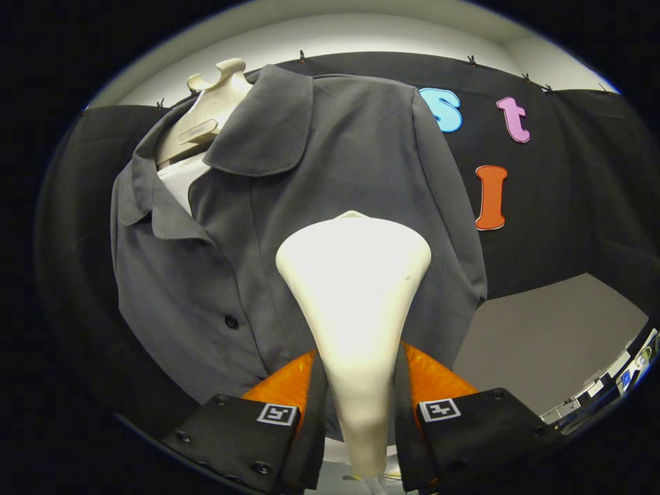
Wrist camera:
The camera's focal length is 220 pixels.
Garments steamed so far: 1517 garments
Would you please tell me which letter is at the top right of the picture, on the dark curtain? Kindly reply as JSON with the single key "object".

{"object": "pink letter t"}

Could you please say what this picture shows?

A gripper with orange and black fingers holds a pale, tapered tool in front of a grey buttoned garment on a hanger, with colourful letters on a black curtain behind.

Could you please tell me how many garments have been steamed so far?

1517 garments

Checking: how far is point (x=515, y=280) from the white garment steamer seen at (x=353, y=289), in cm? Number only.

122.6

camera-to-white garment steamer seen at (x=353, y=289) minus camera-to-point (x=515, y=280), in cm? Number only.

-73.5

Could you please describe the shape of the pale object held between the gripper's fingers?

It is wide and rounded at the top and tapers to a narrower handle at the bottom.

